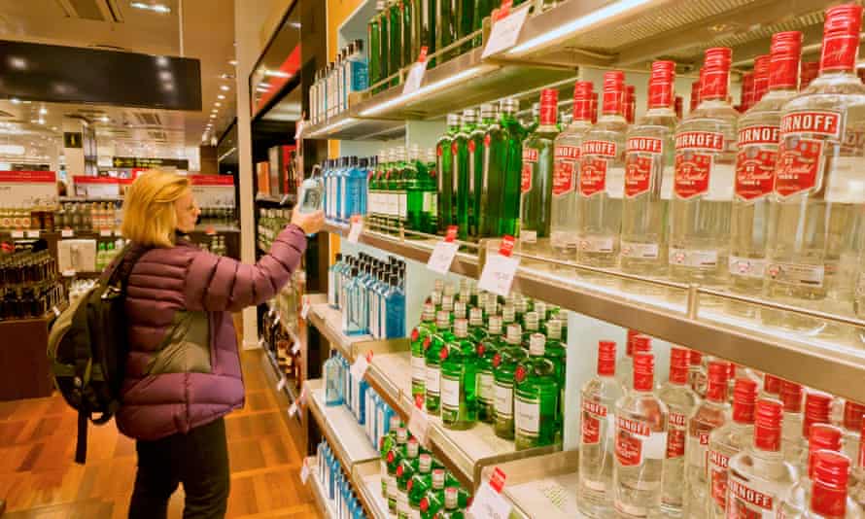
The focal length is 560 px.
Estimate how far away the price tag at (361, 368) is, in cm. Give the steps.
Opposite edges: (370, 352), (356, 380)
Physical size ≈ 11.5 cm
Size in the image = √((370 − 356)² + (380 − 352)²) = 31 px
Distance from the camera = focal length × physical size ÷ size in the image = 560 × 11.5 ÷ 31 = 207.7 cm
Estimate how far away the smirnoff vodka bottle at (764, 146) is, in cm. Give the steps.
Opposite edges: (781, 32), (736, 290)
Physical size ≈ 33.9 cm
Size in the image = √((781 − 736)² + (290 − 32)²) = 262 px
Distance from the camera = focal length × physical size ÷ size in the image = 560 × 33.9 ÷ 262 = 72.5 cm
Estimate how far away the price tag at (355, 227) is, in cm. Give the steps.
Opposite edges: (358, 215), (353, 243)
Physical size ≈ 10.2 cm
Size in the image = √((358 − 353)² + (243 − 215)²) = 28 px
Distance from the camera = focal length × physical size ÷ size in the image = 560 × 10.2 ÷ 28 = 204.0 cm
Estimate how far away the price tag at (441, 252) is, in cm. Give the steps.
Opposite edges: (455, 225), (436, 272)
Physical size ≈ 12.1 cm
Size in the image = √((455 − 436)² + (272 − 225)²) = 51 px
Distance from the camera = focal length × physical size ÷ size in the image = 560 × 12.1 ÷ 51 = 132.9 cm
